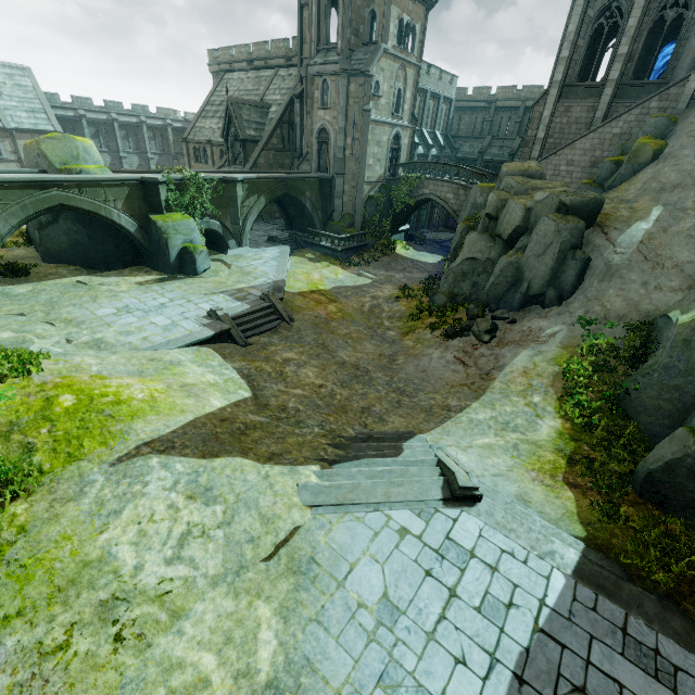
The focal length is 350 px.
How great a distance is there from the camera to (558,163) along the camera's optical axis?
24.3m

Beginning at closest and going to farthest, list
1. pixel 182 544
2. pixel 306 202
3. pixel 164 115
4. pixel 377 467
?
pixel 182 544, pixel 377 467, pixel 306 202, pixel 164 115

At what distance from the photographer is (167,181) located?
1998cm

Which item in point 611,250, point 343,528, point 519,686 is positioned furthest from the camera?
point 611,250

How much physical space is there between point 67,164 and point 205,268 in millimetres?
8536

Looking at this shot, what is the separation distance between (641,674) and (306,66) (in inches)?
1475

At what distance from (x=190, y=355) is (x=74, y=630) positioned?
9026 mm

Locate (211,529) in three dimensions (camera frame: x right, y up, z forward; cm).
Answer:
(-271, -362, 692)

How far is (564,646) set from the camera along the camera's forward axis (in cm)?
592

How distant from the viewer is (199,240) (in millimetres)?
21594

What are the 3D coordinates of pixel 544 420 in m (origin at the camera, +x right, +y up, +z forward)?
(6.55, -2.44, 11.55)

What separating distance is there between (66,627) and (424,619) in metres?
5.74

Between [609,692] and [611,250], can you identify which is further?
[611,250]

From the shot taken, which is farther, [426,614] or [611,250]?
[611,250]

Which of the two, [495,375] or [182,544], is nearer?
[182,544]

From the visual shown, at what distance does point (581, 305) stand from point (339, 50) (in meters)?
26.6

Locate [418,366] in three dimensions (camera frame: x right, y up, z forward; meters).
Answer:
(3.20, -0.85, 15.61)

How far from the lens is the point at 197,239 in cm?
2138

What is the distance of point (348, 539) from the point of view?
7.29 metres

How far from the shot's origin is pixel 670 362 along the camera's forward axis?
33.7ft

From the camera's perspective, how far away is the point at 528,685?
17.9ft

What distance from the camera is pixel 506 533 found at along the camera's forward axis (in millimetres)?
7629

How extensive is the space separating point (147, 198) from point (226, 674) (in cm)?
2169
